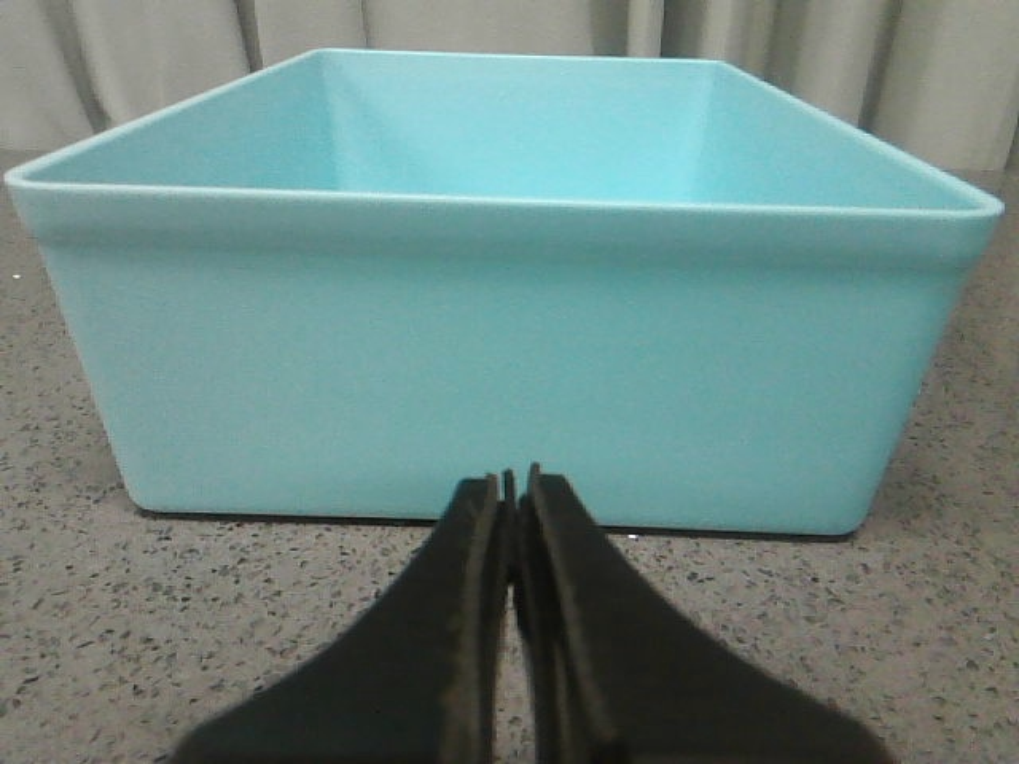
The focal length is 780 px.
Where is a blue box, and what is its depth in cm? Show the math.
Pixel: (510, 352)
Endpoints: (48, 273), (953, 305)
Apparent size = √((953 − 48)² + (305 − 273)²) = 906 px
Physical size ≈ 22.3 cm
Distance = focal length × physical size / apparent size = 780 × 22.3 / 906 = 19.2 cm
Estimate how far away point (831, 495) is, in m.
0.224
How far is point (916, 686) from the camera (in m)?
0.187
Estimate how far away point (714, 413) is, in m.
0.209
